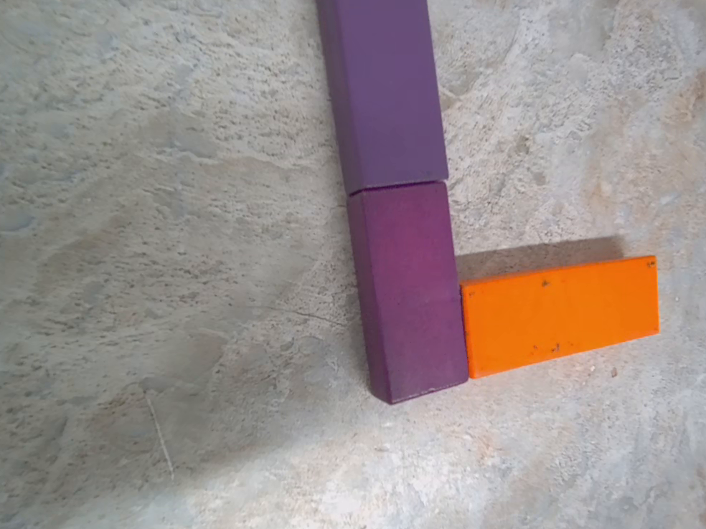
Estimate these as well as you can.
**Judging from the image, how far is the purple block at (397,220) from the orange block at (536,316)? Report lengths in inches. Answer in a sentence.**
From the purple block at (397,220) to the orange block at (536,316) it is 2.3 in.

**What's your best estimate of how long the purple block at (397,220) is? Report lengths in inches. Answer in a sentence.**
In the real world, the longest dimension of the purple block at (397,220) is about 2.2 in.

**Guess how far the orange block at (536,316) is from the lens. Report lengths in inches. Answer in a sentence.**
The distance between the lens and the orange block at (536,316) is 6.2 in.

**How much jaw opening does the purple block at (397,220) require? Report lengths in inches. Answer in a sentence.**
To fit around the purple block at (397,220), the fingers should spread 1.2 in.

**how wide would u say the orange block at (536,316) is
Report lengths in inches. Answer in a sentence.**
Side to side, the width of the orange block at (536,316) is about 1.1 in.

